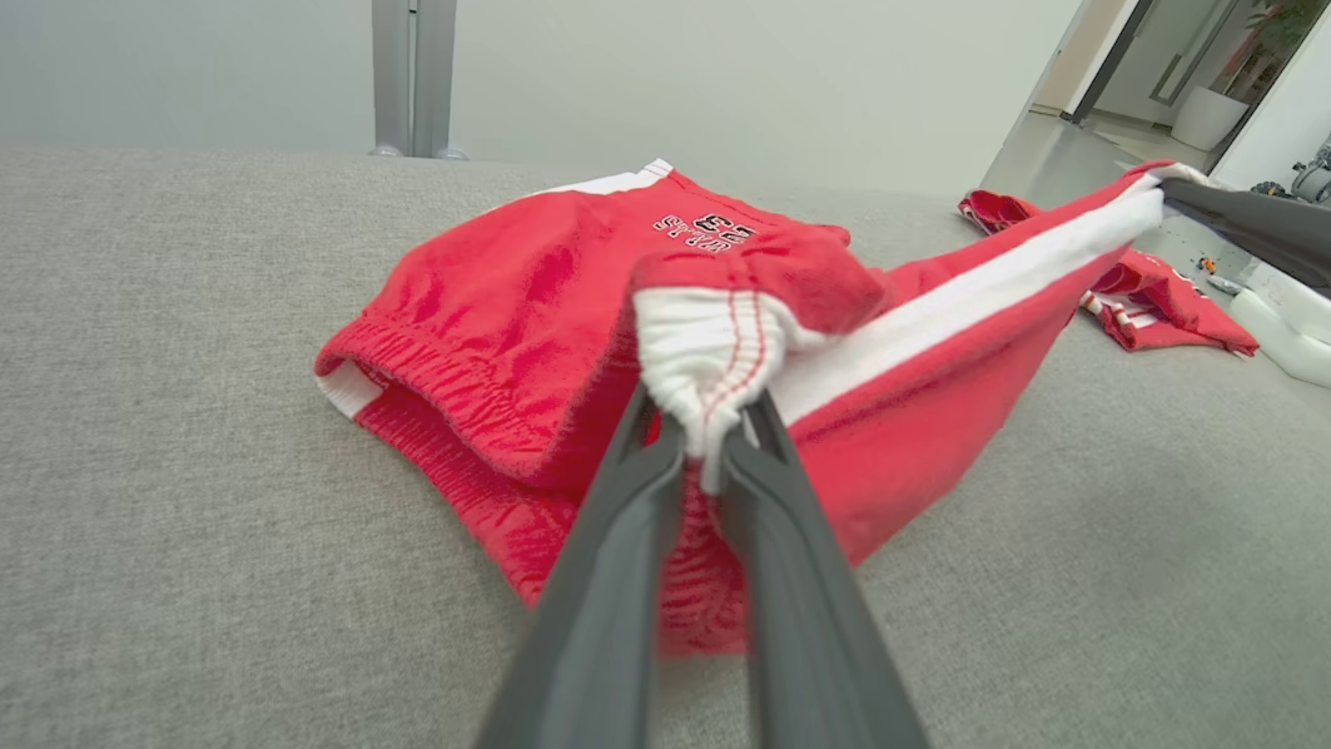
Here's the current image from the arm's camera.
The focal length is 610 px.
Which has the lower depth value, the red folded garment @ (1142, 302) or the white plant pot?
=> It looks like the red folded garment is nearer.
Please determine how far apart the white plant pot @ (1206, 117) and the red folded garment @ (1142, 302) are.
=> roughly 548.1 centimetres
